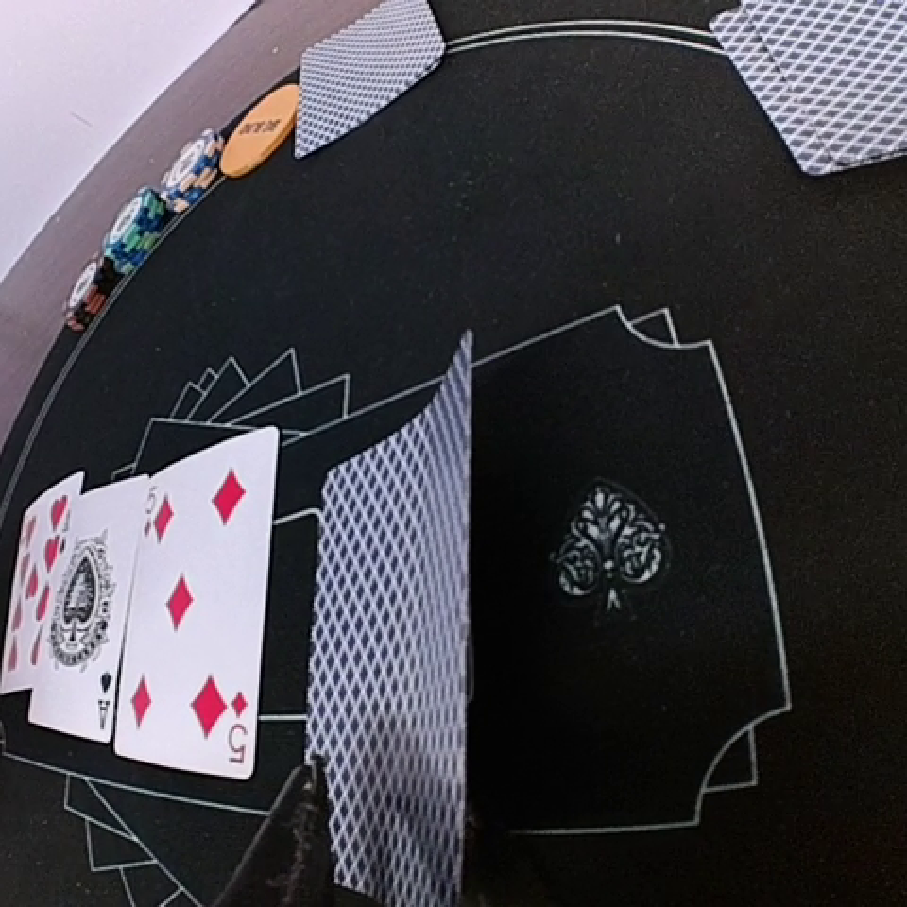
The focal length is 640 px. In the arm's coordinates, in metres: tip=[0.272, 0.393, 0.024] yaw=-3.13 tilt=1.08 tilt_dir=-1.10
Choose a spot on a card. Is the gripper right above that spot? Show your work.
Card: pixel (193, 652)
Going straight down, the gripper lands at: (403, 789)
Offset right in the image ≈ -0.064 m
Offset up in the image ≈ 0.032 m
Image right, in the arm's axes = (cos(yaw), sin(yaw)) = (cos(-3.13), sin(-3.13)) = (-1.000, -0.012)
Image up, in the arm's axes = (-sin(yaw), cos(yaw)) = (0.012, -1.000)
Move = offset right * image right + offset up * image up = -0.064 * (-1.000, -0.012) + 0.032 * (0.012, -1.000) = (0.064, -0.031) m
Target = tip + move = (0.272, 0.393) + (0.064, -0.031) = (0.336, 0.362) m
Length of the move = sqrt(0.064^2 + (-0.031)^2) = 0.071 m
Lined up (within 0.02 m)? 0.071 >= 0.02, so no
